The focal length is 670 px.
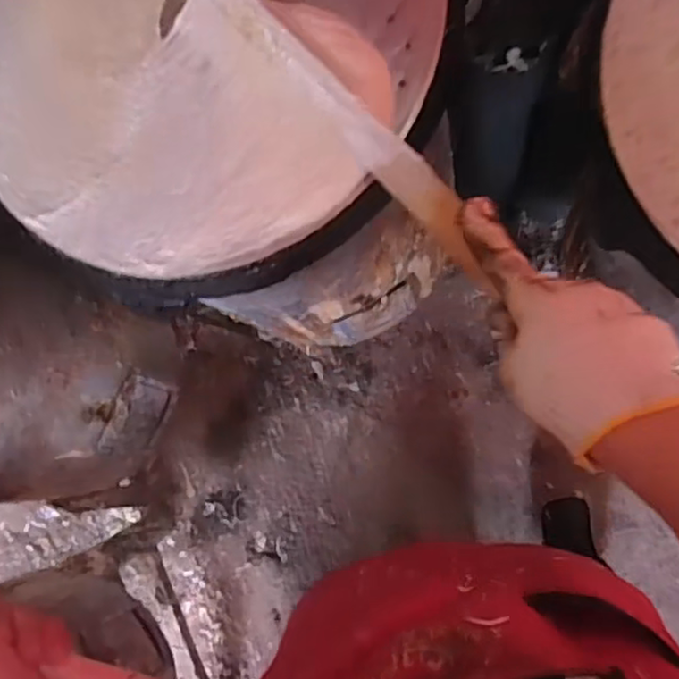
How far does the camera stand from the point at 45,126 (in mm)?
538

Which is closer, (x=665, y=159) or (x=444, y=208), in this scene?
(x=444, y=208)

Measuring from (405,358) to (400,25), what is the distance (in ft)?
2.791

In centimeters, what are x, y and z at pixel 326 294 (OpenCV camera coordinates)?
(-1.3, -4.1, 68.2)

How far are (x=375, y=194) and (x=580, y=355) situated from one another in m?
0.200

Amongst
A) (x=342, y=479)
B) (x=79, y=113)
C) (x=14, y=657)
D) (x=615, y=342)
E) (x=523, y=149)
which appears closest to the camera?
(x=615, y=342)

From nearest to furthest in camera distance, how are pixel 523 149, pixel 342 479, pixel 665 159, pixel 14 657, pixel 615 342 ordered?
pixel 615 342 < pixel 14 657 < pixel 665 159 < pixel 523 149 < pixel 342 479

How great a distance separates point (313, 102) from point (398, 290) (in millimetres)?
360

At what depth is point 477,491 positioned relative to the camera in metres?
1.248

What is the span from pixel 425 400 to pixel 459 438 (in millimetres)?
97

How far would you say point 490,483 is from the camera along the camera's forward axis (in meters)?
1.249

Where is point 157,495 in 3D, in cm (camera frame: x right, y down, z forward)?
(-35.6, 31.2, 129.2)

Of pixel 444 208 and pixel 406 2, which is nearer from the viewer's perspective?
pixel 444 208

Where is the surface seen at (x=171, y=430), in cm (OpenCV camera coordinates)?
(-32.8, 18.5, 130.5)

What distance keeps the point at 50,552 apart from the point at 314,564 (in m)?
0.547

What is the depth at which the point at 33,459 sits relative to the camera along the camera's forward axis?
0.750 m

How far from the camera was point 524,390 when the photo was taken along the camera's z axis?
362 millimetres

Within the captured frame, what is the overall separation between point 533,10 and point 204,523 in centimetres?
103.4

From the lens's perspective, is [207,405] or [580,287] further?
[207,405]

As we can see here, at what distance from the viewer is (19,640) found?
15.62 inches

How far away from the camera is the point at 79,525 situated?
1339 millimetres

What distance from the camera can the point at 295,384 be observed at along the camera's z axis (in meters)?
1.309

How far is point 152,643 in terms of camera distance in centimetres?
92.7
